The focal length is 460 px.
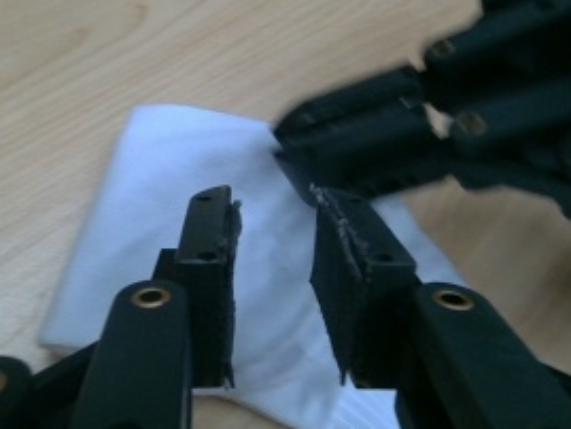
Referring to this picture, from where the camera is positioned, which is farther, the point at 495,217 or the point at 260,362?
the point at 495,217

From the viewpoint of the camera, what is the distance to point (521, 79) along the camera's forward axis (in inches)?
4.77

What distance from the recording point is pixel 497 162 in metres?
0.10

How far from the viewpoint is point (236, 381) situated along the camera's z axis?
0.13 metres

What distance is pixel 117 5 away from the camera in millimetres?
205

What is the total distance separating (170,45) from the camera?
20.1cm

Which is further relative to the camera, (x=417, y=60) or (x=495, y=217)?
(x=417, y=60)

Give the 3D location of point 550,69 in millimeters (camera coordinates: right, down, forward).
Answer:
(64, -36, 119)

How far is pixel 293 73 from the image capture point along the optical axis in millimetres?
214

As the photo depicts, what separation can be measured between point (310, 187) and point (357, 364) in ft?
0.18

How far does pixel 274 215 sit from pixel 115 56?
0.369 ft

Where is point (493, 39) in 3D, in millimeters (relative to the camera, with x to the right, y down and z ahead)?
(49, -42, 114)

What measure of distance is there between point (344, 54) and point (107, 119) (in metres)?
0.12

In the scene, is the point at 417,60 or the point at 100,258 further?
the point at 417,60

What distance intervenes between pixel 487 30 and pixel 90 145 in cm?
13.0

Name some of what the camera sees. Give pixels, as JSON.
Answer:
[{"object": "cloth", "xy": [162, 158]}]

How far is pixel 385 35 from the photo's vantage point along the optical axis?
0.25 m

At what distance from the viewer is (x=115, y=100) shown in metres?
0.18
